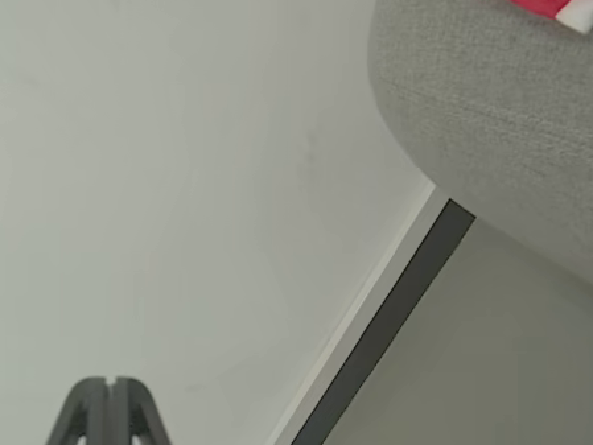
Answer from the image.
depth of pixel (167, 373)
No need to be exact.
Estimated at 28 inches.
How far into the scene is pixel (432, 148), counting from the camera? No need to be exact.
Close to 15 inches.
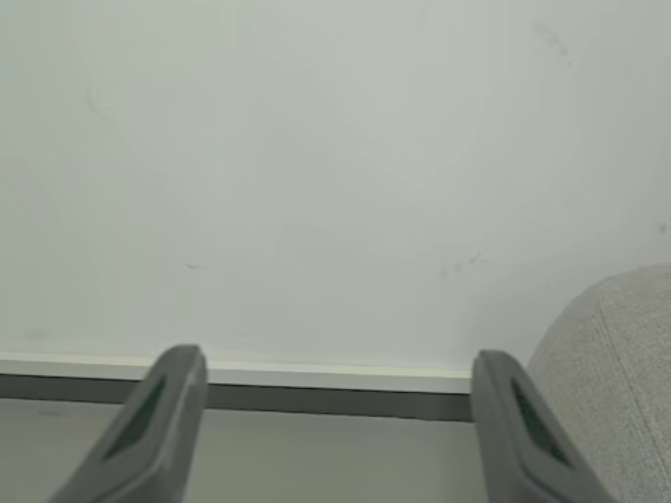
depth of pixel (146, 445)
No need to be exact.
Estimated at 3 inches.
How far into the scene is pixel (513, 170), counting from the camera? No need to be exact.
Close to 26 inches.
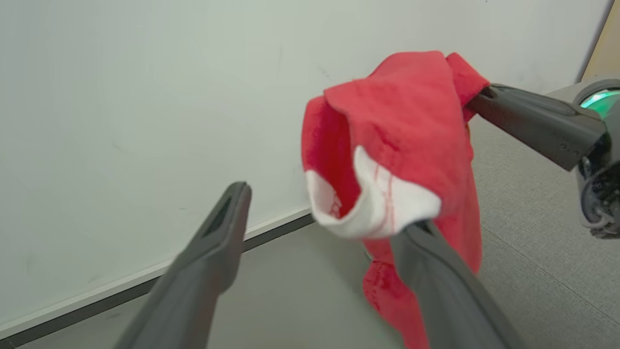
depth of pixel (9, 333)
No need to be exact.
Estimated at 24 inches.
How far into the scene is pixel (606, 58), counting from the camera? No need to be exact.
Close to 45 inches.
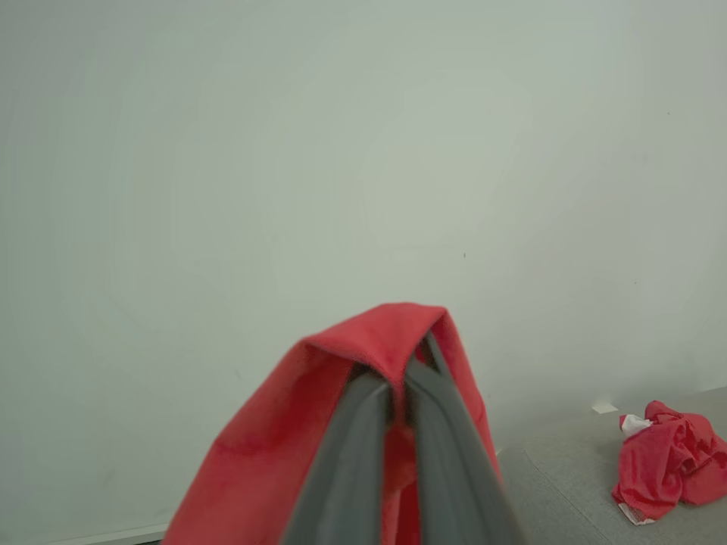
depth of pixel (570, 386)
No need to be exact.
Estimated at 37 inches.
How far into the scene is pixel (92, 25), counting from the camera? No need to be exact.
Close to 18 inches.
